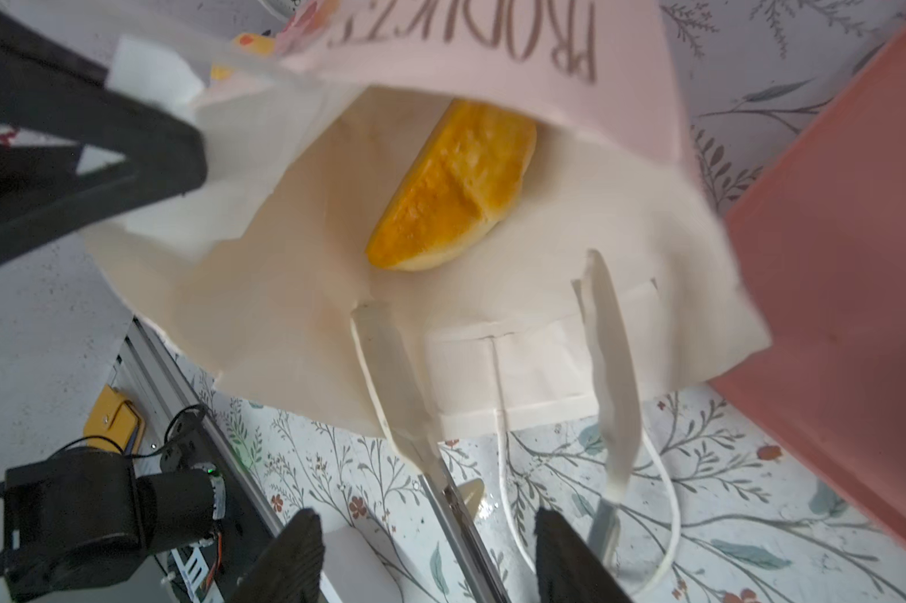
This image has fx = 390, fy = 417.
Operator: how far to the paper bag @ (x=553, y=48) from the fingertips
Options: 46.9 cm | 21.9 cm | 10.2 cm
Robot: 10.2 cm
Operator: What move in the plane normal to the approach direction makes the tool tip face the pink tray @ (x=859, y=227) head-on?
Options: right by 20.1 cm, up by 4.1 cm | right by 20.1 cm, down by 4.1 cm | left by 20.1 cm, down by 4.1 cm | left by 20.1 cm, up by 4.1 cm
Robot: right by 20.1 cm, up by 4.1 cm
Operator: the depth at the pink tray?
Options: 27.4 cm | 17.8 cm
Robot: 17.8 cm
